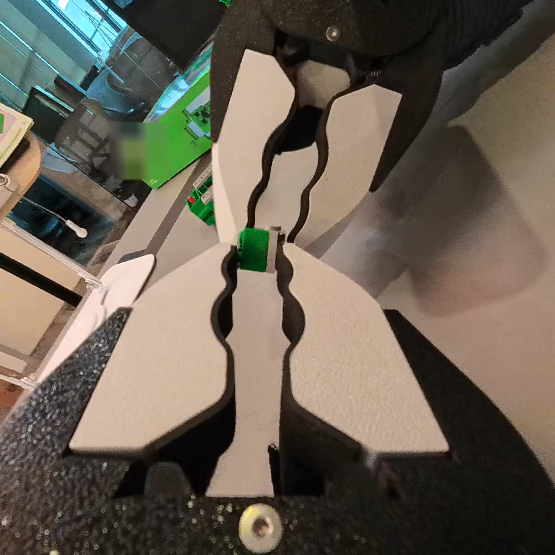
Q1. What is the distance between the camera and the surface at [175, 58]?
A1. roughly 120.8 centimeters

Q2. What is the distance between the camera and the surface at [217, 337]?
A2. roughly 8.8 centimeters

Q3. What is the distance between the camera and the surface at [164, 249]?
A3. roughly 42.7 centimeters

